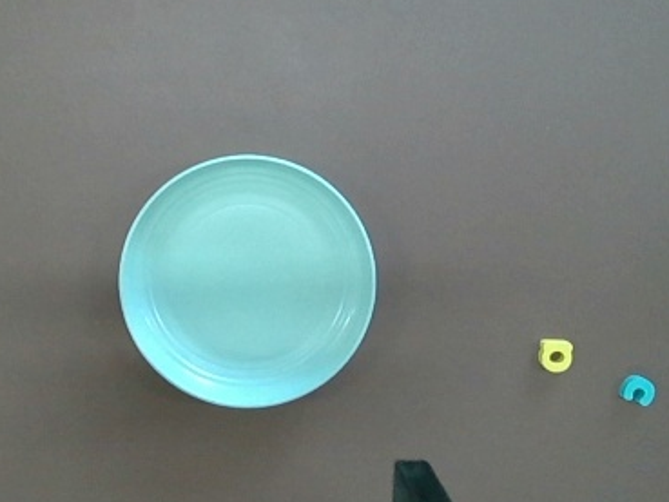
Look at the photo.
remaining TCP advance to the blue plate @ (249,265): 397 millimeters
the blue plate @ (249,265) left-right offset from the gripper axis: right: 23 millimeters
